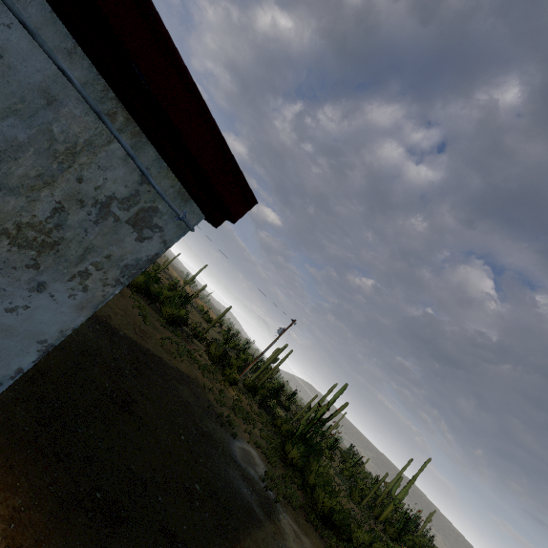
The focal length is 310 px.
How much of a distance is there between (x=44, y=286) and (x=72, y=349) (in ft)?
30.5

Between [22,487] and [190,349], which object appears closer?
[22,487]

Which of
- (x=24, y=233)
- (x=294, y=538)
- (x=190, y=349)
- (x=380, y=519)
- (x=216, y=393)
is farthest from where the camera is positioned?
(x=380, y=519)

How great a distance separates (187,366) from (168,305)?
791 centimetres

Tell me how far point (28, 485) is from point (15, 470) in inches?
11.7

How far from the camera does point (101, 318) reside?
42.4ft

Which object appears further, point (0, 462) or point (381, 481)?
point (381, 481)

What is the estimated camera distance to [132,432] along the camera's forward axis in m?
8.09

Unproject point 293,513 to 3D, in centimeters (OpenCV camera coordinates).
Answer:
(92, 1154, 1425)

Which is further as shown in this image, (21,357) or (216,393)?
(216,393)

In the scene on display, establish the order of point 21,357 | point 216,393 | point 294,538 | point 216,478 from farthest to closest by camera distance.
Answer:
1. point 216,393
2. point 294,538
3. point 216,478
4. point 21,357

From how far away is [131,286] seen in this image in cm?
2223

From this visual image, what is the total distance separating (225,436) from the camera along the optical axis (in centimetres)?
1477

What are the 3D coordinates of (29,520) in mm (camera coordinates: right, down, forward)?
(-3413, 3441, 4188)

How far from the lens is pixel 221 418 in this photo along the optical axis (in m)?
16.7

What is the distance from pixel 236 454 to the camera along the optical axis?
13934 mm

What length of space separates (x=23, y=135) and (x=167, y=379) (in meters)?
14.7

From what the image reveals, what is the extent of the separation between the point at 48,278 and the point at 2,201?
0.33 m

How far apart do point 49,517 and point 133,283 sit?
62.5 ft

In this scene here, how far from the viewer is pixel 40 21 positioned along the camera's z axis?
957mm

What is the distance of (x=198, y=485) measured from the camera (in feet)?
29.0

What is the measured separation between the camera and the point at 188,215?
153 centimetres

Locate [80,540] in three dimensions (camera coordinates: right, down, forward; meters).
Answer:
(-2.96, 4.09, 4.57)
